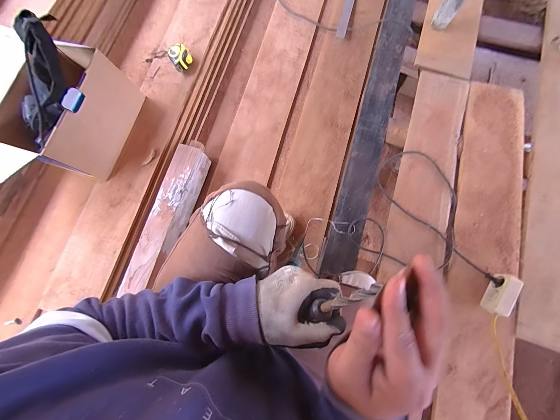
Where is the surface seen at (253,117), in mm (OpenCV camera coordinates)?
(-98, -350, 899)

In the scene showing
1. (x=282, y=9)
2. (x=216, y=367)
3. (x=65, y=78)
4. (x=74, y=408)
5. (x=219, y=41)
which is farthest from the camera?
(x=282, y=9)

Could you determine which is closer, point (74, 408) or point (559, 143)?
point (74, 408)

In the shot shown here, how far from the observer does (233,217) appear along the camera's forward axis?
33.1 cm

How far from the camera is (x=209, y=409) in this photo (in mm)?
203

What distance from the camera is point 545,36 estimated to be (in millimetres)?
932

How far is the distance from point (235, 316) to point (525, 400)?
85.82 inches

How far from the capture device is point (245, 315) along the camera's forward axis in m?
0.266

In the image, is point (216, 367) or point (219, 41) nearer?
point (216, 367)

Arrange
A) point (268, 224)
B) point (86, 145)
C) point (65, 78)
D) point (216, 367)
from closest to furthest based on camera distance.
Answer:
point (216, 367), point (268, 224), point (65, 78), point (86, 145)

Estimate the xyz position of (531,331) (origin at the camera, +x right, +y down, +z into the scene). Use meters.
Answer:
(0.707, 0.343, 0.670)

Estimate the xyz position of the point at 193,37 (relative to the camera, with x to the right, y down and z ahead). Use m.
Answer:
(-0.335, -0.670, 0.928)

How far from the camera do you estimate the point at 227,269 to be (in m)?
0.328

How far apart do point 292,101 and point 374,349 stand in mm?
920

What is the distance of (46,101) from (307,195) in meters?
0.782

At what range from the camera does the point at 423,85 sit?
2.766 feet

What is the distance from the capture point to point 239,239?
32.8 centimetres

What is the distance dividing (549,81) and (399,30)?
0.562m

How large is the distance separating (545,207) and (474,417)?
0.618 metres

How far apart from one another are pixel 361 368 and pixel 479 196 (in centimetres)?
80.6

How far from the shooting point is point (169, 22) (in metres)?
0.976

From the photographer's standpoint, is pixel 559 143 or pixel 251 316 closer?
pixel 251 316

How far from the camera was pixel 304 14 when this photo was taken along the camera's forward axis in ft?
3.463
